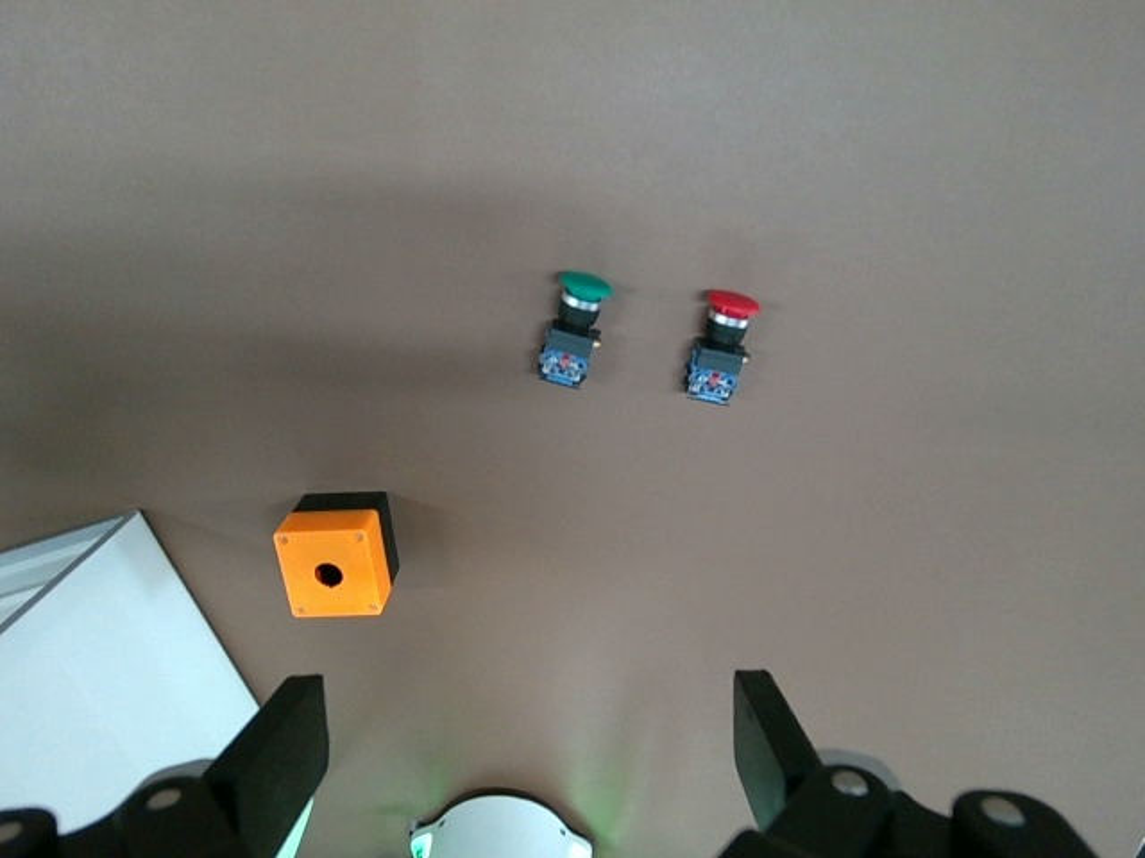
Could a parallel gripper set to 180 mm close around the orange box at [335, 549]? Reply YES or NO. YES
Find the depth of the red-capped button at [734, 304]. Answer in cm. It's 48.9 cm away.
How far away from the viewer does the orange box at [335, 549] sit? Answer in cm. Around 52.6 cm.
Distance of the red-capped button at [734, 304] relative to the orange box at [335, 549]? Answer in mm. Just about 347 mm.
